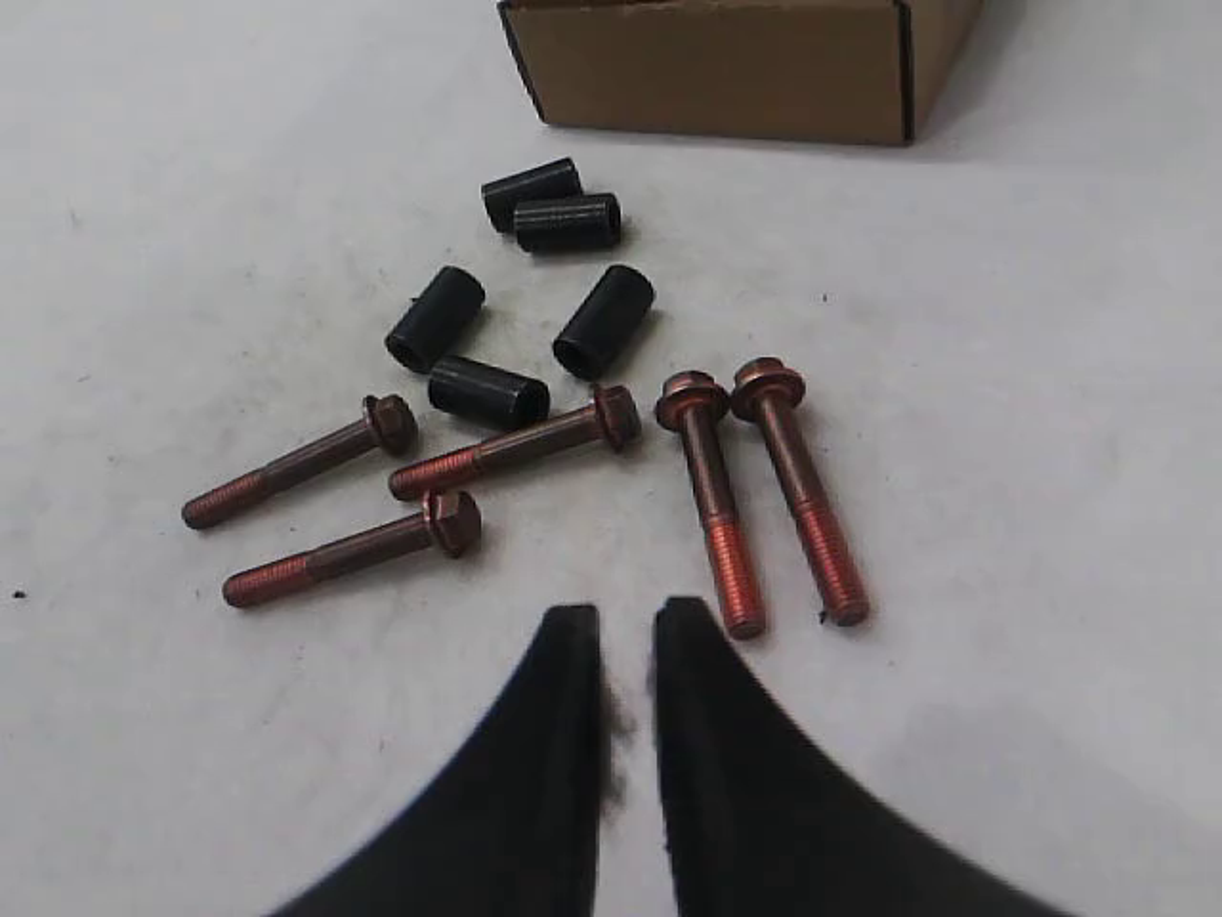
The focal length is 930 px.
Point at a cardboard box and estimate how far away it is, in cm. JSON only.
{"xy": [850, 71], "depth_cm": 29.7}
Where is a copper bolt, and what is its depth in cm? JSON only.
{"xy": [770, 390], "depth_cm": 24.6}
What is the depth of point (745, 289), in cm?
29.3
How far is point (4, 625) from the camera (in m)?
0.282
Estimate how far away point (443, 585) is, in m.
0.250
